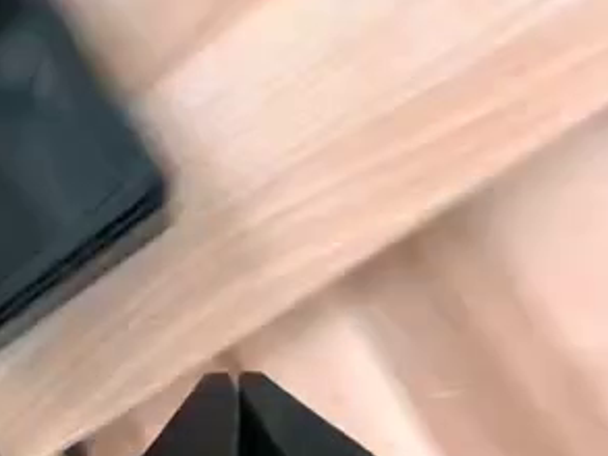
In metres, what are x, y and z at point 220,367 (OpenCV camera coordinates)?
(-0.032, 0.053, 0.252)

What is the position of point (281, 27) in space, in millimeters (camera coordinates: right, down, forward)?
(-9, -64, 224)

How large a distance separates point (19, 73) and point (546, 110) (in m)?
0.169

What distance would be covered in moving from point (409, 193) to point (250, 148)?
5.1 cm

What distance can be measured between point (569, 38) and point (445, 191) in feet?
0.176

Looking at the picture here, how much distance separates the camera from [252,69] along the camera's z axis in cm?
22.4

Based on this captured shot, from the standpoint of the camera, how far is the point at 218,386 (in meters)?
0.096

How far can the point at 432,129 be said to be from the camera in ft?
0.695

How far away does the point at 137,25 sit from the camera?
0.233m

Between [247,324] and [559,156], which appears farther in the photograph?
[559,156]

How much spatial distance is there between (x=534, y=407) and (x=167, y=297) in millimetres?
125

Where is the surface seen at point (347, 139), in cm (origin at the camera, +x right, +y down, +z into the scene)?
(1.2, -2.6, 21.5)

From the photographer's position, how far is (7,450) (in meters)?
0.214

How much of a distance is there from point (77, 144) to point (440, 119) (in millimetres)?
115

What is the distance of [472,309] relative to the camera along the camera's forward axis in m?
0.242

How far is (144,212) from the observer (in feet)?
0.572

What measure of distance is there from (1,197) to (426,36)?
0.485 ft

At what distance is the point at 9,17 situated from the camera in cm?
23.0

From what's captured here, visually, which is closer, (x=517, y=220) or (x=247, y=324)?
(x=247, y=324)

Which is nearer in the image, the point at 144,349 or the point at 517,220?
the point at 144,349

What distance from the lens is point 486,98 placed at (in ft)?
0.692
